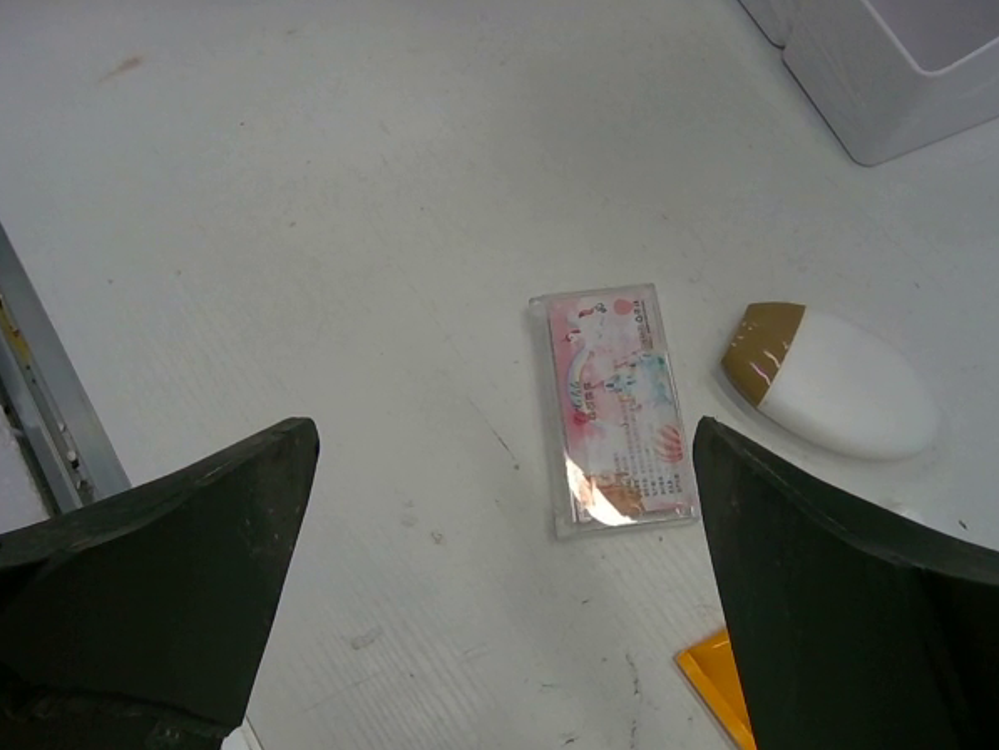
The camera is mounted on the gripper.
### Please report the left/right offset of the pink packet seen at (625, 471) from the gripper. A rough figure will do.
Right by 5 centimeters

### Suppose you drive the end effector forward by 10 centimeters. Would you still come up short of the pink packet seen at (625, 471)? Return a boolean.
False

